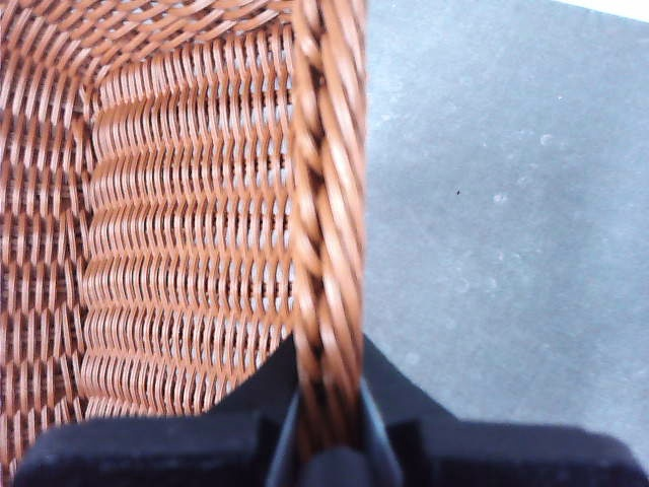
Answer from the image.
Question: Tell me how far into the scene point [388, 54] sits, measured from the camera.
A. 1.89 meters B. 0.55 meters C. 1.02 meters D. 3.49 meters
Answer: B

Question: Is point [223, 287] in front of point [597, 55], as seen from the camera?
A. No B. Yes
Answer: B

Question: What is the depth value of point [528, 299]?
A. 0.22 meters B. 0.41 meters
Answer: B

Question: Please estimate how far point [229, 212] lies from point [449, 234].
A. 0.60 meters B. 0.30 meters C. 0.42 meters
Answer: B

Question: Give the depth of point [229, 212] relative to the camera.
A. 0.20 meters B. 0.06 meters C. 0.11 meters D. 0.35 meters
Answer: A

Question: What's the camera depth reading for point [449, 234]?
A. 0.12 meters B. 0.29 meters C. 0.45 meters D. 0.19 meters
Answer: C

